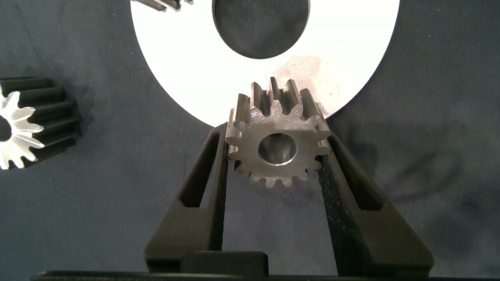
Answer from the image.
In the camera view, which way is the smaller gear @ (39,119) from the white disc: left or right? left
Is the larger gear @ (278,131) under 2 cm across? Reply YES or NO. NO
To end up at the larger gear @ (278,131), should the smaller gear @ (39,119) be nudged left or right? right
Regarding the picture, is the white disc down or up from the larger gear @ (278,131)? up
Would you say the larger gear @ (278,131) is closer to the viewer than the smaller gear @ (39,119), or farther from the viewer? closer
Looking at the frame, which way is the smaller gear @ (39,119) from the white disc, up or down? down
